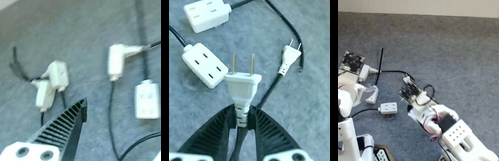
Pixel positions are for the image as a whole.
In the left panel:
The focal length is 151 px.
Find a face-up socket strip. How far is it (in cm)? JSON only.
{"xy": [147, 101], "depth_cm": 23.0}
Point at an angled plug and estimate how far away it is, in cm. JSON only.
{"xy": [117, 58], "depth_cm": 25.9}
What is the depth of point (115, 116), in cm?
26.2
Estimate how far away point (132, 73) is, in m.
0.271
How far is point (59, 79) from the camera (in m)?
0.293
